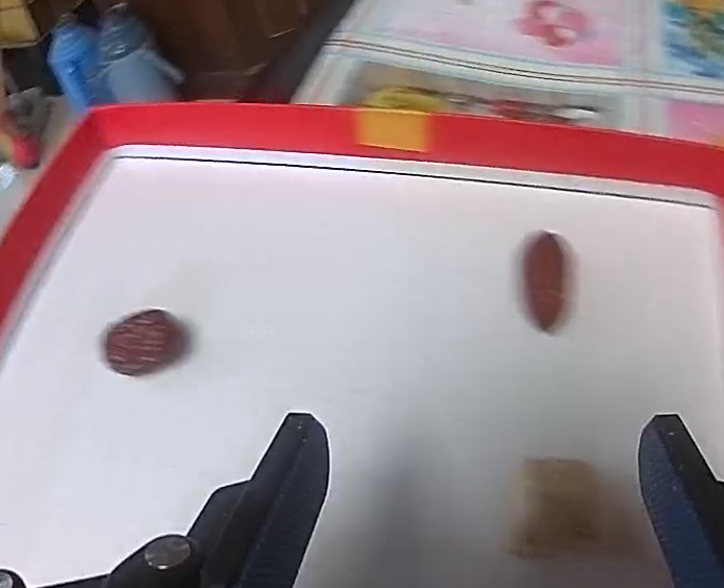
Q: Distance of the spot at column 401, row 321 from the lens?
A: 20.3 cm
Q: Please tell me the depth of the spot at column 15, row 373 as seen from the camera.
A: 21.5 cm
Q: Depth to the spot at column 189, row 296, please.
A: 22.3 cm
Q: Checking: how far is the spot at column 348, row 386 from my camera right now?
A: 19.3 cm
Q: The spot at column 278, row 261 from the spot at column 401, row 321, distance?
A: 5.1 cm
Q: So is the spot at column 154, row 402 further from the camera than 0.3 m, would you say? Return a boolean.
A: false
